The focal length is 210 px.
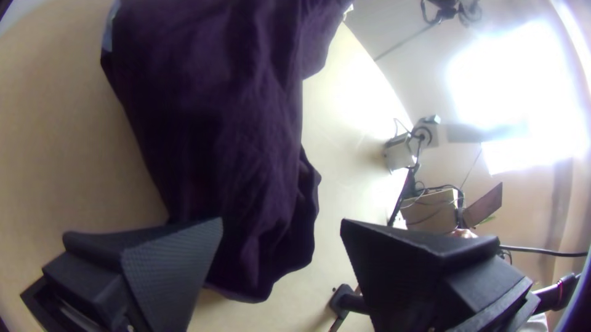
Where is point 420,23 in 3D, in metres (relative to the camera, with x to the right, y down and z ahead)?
(0.919, -0.966, 0.914)

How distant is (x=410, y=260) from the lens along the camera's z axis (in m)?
0.05

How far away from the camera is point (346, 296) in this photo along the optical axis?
269mm

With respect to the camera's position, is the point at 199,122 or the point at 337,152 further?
the point at 337,152

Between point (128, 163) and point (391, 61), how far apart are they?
1.54 meters

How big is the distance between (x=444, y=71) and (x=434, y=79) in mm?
102

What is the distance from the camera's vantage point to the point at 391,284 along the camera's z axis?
0.195ft

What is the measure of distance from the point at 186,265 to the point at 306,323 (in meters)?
0.25

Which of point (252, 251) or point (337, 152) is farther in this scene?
point (337, 152)

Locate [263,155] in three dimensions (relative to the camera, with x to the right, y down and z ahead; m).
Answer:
(-0.012, -0.010, 0.146)

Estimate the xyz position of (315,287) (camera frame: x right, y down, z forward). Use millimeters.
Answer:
(48, 161, 256)

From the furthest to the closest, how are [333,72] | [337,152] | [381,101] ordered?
[381,101] → [333,72] → [337,152]

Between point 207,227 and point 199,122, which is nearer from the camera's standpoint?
point 207,227

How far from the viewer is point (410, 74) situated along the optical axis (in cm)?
115.9

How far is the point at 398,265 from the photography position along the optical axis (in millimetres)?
58

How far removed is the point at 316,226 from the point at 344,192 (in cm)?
8.6

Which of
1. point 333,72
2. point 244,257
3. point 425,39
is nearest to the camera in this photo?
point 244,257

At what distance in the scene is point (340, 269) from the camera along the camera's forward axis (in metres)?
0.29

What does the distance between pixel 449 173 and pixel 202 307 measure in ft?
6.44

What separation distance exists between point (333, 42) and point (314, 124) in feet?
0.99

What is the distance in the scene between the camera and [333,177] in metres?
0.33

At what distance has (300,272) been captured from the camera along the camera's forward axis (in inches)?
9.88

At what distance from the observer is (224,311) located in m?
0.19
